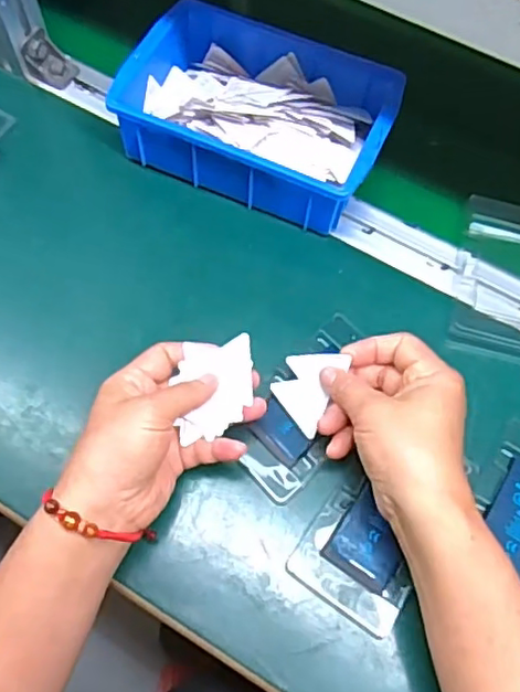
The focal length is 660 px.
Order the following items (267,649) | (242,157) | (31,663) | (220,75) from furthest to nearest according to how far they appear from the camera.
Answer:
1. (220,75)
2. (242,157)
3. (267,649)
4. (31,663)

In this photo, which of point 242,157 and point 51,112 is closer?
point 242,157

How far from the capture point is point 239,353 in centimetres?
42.2

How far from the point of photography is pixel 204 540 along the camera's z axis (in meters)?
0.433

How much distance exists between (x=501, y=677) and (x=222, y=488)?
0.194m

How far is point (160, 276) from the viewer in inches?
20.05

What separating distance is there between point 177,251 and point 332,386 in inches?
6.90

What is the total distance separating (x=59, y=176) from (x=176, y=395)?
252mm

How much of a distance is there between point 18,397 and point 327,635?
0.853ft

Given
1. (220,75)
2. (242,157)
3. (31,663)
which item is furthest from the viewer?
(220,75)

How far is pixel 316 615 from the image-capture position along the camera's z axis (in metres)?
0.416

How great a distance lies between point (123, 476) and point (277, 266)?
21.3 cm

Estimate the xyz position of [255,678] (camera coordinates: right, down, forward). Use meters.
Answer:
(-0.003, 0.201, 0.405)

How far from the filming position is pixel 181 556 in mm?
427

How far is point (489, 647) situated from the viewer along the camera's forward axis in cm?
34.4

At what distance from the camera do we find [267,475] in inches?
17.58

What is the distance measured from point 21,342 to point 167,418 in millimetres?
165

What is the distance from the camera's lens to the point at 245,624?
0.415 metres

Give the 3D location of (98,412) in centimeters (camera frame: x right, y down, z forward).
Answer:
(-9.5, 3.9, 38.9)

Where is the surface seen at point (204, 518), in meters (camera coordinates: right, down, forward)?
(-0.036, 0.113, 0.438)

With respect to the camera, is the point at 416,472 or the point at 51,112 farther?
the point at 51,112

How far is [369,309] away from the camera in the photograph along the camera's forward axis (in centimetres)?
49.1
